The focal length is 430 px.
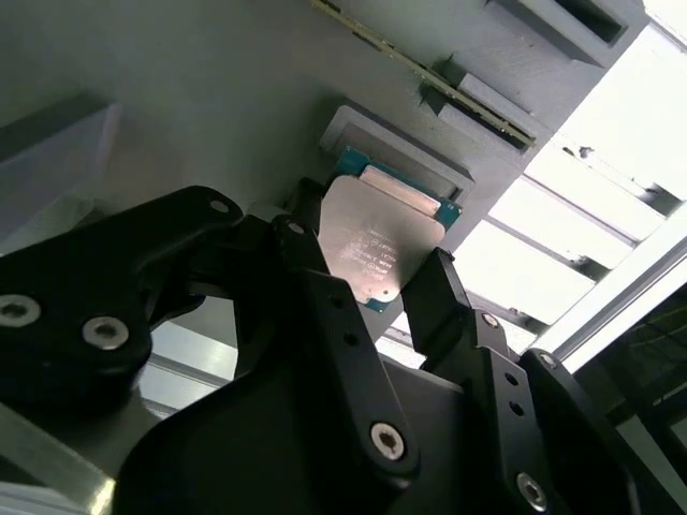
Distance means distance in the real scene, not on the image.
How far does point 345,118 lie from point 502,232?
9.0cm

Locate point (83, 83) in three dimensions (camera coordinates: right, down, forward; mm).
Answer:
(-91, -61, 147)

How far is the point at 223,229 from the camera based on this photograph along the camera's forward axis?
0.10 m

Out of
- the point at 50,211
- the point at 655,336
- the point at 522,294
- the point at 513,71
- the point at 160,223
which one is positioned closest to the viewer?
the point at 160,223

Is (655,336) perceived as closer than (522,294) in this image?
No

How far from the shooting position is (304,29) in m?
0.14

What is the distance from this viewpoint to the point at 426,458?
0.230ft

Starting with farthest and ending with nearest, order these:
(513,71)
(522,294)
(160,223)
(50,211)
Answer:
(522,294) > (50,211) > (513,71) > (160,223)

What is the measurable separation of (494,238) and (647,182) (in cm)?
6.6

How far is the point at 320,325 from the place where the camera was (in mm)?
77

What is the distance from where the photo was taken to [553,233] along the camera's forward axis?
18.8 centimetres

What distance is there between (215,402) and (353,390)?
0.070 feet

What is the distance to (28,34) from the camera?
0.14m

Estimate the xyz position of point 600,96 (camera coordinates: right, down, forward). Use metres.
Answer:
(0.096, -0.059, 0.156)

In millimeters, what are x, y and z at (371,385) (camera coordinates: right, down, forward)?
(5, 22, 70)

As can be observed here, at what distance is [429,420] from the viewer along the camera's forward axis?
79mm

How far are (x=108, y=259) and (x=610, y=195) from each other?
0.19m

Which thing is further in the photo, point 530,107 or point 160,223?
point 530,107

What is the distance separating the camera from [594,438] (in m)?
0.09

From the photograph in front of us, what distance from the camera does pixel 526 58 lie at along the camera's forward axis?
0.463 ft

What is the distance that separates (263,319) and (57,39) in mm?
124

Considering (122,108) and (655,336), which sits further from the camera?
(655,336)
